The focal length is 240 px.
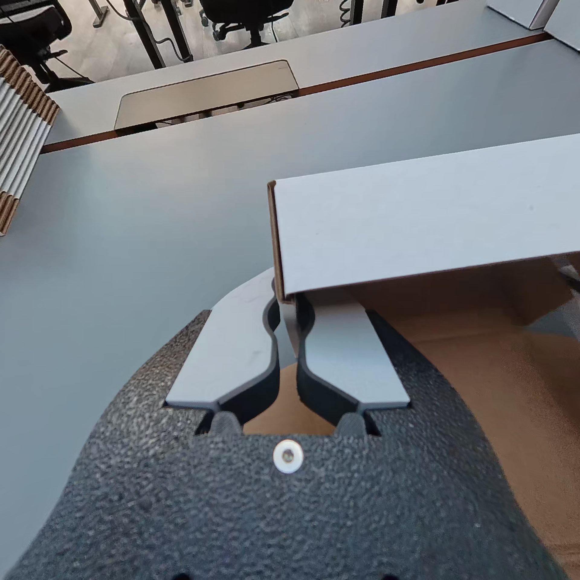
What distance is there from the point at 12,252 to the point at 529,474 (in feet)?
1.431

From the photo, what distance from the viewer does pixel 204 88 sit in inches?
13.93

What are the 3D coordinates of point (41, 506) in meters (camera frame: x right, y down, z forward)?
(-0.146, 0.127, 0.143)

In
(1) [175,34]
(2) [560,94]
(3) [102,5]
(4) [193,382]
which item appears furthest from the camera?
(3) [102,5]

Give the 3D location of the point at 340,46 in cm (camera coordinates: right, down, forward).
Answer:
(7.6, -36.9, 36.9)

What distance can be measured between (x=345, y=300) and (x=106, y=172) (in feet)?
1.094

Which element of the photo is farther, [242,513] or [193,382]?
[193,382]

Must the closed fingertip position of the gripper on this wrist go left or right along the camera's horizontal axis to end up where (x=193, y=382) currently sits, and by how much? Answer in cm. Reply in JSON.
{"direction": "left", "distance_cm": 2.6}

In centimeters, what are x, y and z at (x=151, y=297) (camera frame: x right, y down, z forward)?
(-11.5, 0.6, 20.1)

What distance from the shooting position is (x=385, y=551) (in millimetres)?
38

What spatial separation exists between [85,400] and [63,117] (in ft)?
1.385

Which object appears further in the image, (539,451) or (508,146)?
(539,451)

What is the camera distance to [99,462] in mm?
52

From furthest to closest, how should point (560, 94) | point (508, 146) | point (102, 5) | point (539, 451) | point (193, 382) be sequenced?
1. point (102, 5)
2. point (560, 94)
3. point (539, 451)
4. point (508, 146)
5. point (193, 382)

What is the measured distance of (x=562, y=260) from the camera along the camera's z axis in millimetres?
131

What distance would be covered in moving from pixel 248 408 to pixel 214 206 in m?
0.218

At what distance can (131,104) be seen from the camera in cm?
35.4

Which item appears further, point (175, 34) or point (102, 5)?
point (102, 5)

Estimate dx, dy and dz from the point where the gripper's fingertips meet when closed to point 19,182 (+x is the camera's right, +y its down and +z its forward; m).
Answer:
(-0.313, -0.113, 0.139)

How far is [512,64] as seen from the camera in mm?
301

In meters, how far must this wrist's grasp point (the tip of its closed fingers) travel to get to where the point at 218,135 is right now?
0.251

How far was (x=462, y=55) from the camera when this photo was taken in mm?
324

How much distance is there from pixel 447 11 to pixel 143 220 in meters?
0.564

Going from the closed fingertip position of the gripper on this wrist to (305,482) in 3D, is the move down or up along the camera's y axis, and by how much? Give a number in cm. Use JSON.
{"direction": "down", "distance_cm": 4.7}

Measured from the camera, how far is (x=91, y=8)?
293.1 centimetres

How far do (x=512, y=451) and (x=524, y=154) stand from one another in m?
0.148

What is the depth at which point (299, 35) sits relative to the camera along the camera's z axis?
208.6 cm
